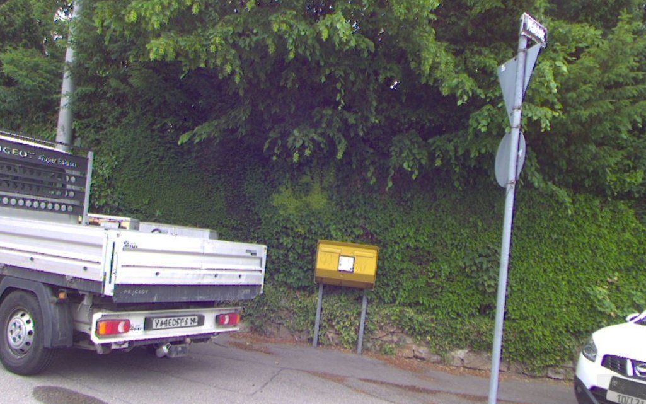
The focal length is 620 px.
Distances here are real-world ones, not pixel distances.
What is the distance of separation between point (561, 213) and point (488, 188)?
108 centimetres

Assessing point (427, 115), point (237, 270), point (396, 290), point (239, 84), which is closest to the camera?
point (237, 270)

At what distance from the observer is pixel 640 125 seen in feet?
30.0

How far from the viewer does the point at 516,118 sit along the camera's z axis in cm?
651

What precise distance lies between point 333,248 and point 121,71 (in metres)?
4.85

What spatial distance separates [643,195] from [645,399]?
14.5 ft

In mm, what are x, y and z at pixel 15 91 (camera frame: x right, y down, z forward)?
(-5119, -1767, 10158)

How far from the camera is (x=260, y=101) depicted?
7.99 metres

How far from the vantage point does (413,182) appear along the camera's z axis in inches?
359

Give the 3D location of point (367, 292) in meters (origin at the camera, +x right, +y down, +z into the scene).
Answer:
(0.63, 1.25, 8.96)

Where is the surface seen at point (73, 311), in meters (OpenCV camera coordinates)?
(-2.23, 0.93, 5.38)

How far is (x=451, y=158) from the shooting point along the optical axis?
27.4ft

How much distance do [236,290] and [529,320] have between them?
484 cm

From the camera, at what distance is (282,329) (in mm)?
9147

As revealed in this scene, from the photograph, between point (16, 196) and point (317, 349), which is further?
point (317, 349)

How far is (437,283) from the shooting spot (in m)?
8.97

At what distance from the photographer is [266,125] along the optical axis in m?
8.50

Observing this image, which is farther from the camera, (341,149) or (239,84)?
(341,149)

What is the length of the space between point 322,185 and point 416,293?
6.58ft

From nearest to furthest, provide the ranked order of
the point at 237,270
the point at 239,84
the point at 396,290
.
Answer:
the point at 237,270
the point at 239,84
the point at 396,290

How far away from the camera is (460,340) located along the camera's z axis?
355 inches

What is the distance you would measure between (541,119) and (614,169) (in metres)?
2.82
